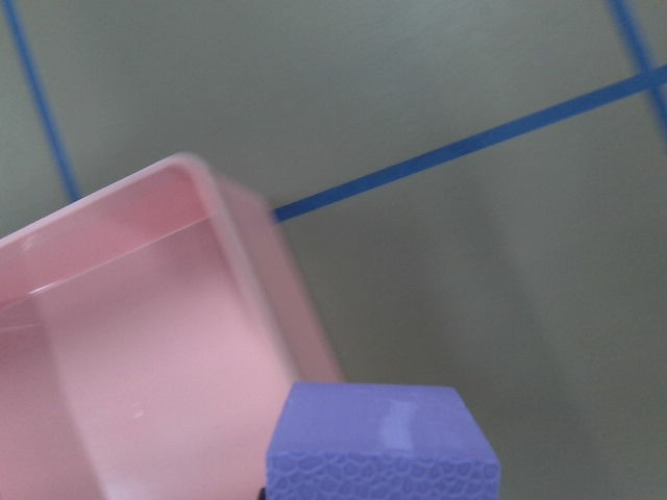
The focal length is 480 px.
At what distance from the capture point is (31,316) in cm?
37.3

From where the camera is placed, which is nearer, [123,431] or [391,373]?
[391,373]

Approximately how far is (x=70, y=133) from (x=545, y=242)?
351 millimetres

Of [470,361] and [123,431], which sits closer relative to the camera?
[470,361]

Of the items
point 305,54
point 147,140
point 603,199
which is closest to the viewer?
point 603,199

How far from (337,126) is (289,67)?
0.055 metres

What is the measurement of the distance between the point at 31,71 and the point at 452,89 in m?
0.324

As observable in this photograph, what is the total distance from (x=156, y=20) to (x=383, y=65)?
0.174 m

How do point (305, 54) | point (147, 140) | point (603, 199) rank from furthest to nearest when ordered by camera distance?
point (147, 140) > point (305, 54) > point (603, 199)

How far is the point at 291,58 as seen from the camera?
331mm

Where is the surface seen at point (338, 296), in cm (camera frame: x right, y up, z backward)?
(0.3, -3.2, -32.1)

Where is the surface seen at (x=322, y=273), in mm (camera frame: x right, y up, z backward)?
(-8, -17, -324)

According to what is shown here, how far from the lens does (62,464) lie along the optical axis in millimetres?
363

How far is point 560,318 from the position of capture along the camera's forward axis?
293 millimetres

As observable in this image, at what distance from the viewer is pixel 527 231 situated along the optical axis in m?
0.296

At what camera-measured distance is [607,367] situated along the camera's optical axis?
287 millimetres

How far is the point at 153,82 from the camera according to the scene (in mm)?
354

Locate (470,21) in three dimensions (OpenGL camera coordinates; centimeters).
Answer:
(8.7, 14.4, -30.5)

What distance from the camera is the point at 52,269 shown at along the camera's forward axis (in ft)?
1.110

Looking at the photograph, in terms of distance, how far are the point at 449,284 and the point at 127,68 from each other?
282 mm

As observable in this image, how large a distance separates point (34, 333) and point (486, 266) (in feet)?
1.113

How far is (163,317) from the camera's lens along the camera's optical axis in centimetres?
34.8
